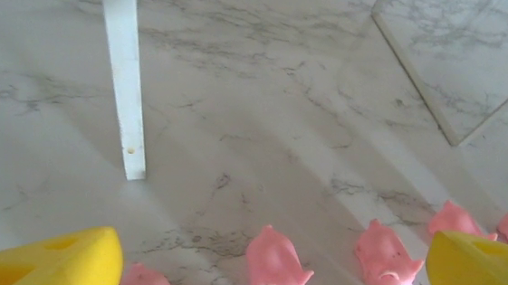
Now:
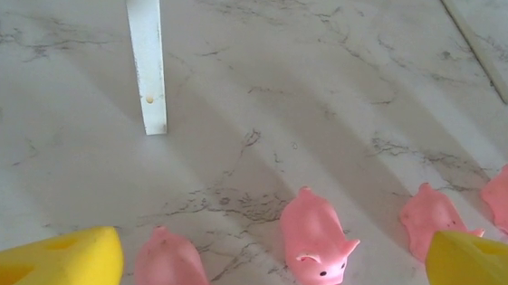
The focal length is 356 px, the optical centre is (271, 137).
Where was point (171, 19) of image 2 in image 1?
[152, 74]
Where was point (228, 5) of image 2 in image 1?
[203, 61]
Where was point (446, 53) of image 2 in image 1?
[399, 101]
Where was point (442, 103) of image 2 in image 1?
[394, 146]
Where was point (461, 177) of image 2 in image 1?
[410, 213]
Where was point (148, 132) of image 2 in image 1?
[129, 178]
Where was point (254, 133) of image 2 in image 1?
[224, 177]
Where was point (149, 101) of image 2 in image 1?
[130, 152]
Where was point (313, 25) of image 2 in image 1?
[280, 78]
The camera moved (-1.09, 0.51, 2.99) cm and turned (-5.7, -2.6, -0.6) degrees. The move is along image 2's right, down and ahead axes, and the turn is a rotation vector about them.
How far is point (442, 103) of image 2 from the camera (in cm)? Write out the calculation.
Same point in image 1: (394, 146)
Lens distortion: small
Without the rotation = (394, 146) rotated by (5.7, 2.6, 0.6) degrees = (413, 112)
Parallax in x = 413 − 442 = -29 px
Pixels from centre = 413 − 271 = 142 px
Depth = (focal length × move right − pixels from centre × move ahead) / parallax = (356 × (-1.09) − 142 × 2.99) / (-29) = (-388.04 − 424.58) / (-29) = -812.62 / (-29) = 28.0 cm
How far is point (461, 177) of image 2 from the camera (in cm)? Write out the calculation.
Same point in image 1: (410, 213)
Lens distortion: small
Without the rotation = (410, 213) rotated by (5.7, 2.6, 0.6) degrees = (426, 179)
Parallax in x = 426 − 461 = -35 px
Pixels from centre = 426 − 271 = 155 px
Depth = (focal length × move right − pixels from centre × move ahead) / parallax = (356 × (-1.09) − 155 × 2.99) / (-35) = (-388.04 − 463.45) / (-35) = -851.49 / (-35) = 24.3 cm
